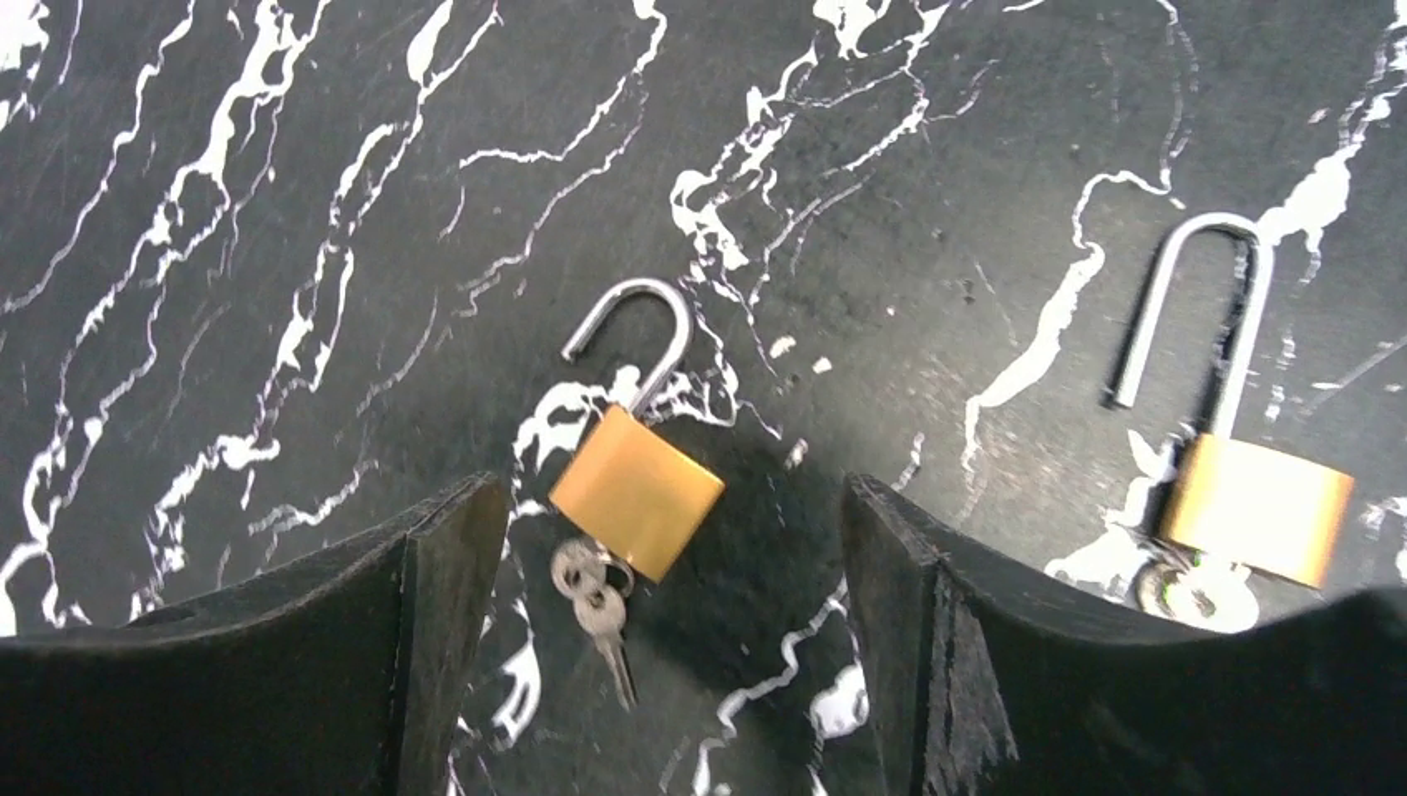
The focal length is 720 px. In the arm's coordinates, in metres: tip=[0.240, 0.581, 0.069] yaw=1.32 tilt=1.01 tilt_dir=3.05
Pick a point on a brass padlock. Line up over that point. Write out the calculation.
Brass padlock: pixel (637, 493)
Where the gripper would land: (701, 490)
Offset right in the image ≈ -0.016 m
Offset up in the image ≈ 0.000 m
Image right, in the arm's axes = (cos(yaw), sin(yaw)) = (cos(1.32), sin(1.32)) = (0.248, 0.969)
Image up, in the arm's axes = (-sin(yaw), cos(yaw)) = (-0.969, 0.248)
Move = offset right × image right + offset up × image up = -0.016 × (0.248, 0.969) + 0.000 × (-0.969, 0.248) = (-0.004, -0.016) m
Target = tip + move = (0.240, 0.581) + (-0.004, -0.016) = (0.236, 0.565) m
Distance to move = √((-0.004)² + (-0.016)²) = 0.016 m
Already lined up (within 0.02 m)? 0.016 < 0.02, so yes
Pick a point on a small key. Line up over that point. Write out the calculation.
Small key: pixel (578, 563)
Where the gripper would land: (701, 490)
Offset right in the image ≈ -0.035 m
Offset up in the image ≈ -0.018 m
Image right, in the arm's axes = (cos(yaw), sin(yaw)) = (cos(1.32), sin(1.32)) = (0.248, 0.969)
Image up, in the arm's axes = (-sin(yaw), cos(yaw)) = (-0.969, 0.248)
Move = offset right × image right + offset up × image up = -0.035 × (0.248, 0.969) + (-0.018) × (-0.969, 0.248) = (0.009, -0.038) m
Target = tip + move = (0.240, 0.581) + (0.009, -0.038) = (0.249, 0.543) m
Distance to move = √(0.009² + (-0.038)²) = 0.039 m
Already lined up (within 0.02 m)? 0.039 ≥ 0.02, so no
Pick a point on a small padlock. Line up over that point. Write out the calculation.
Small padlock: pixel (1258, 504)
Where the gripper would land: (701, 490)
Offset right in the image ≈ 0.124 m
Offset up in the image ≈ -0.003 m
Image right, in the arm's axes = (cos(yaw), sin(yaw)) = (cos(1.32), sin(1.32)) = (0.248, 0.969)
Image up, in the arm's axes = (-sin(yaw), cos(yaw)) = (-0.969, 0.248)
Move = offset right × image right + offset up × image up = 0.124 × (0.248, 0.969) + (-0.003) × (-0.969, 0.248) = (0.034, 0.119) m
Target = tip + move = (0.240, 0.581) + (0.034, 0.119) = (0.274, 0.700) m
Distance to move = √(0.034² + 0.119²) = 0.124 m
Already lined up (within 0.02 m)? 0.124 ≥ 0.02, so no
